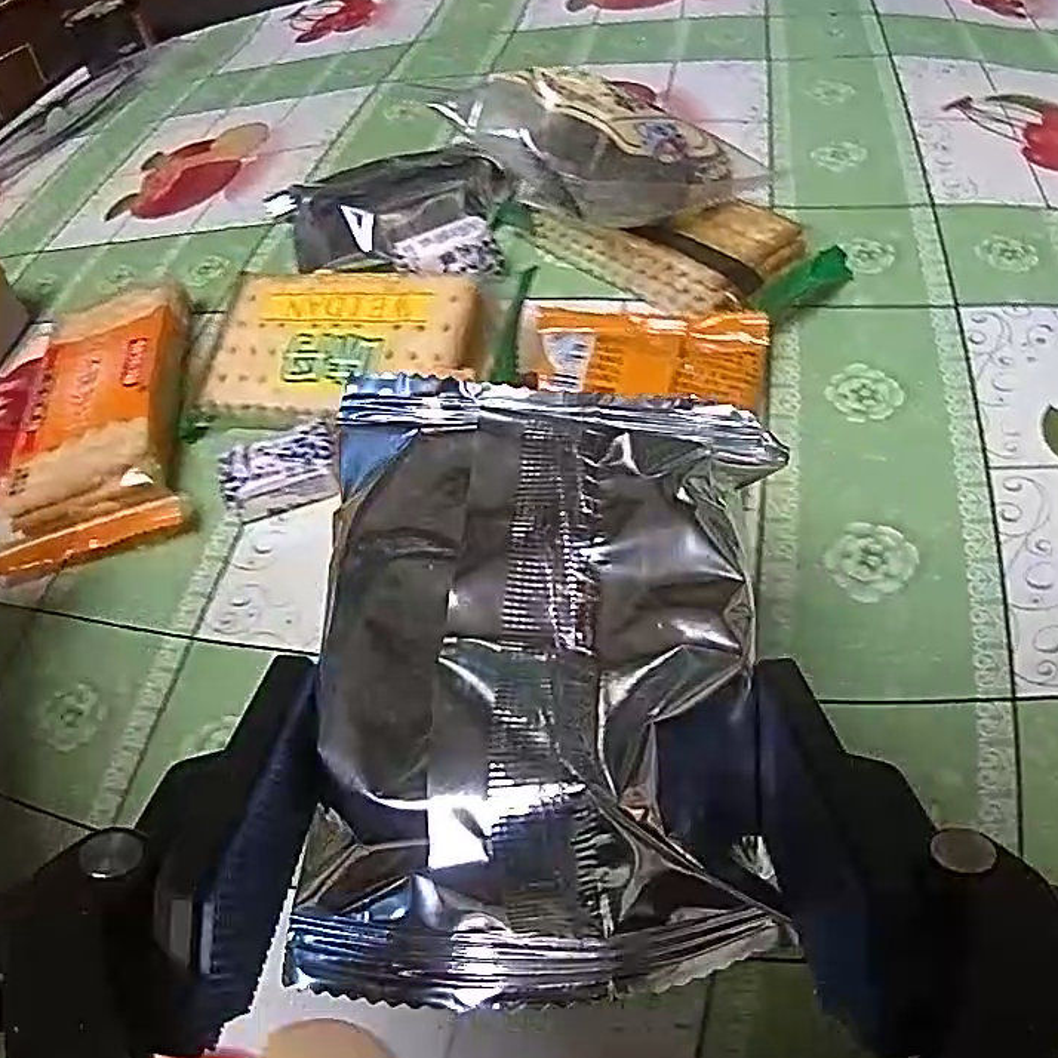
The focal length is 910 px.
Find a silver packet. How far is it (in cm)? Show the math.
Pixel: (534, 680)
Edge pixels: (318, 682), (749, 722)
Size in the image = sqrt((749 - 318)^2 + (722 - 682)^2) = 433 px
Physical size: about 5.4 cm
Depth = focal length * physical size / size in the image = 910 * 5.4 / 433 = 11.3 cm
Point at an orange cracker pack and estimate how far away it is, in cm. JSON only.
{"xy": [89, 486], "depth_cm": 24.7}
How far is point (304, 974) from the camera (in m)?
0.094
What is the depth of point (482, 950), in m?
0.094
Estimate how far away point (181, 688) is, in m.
0.216
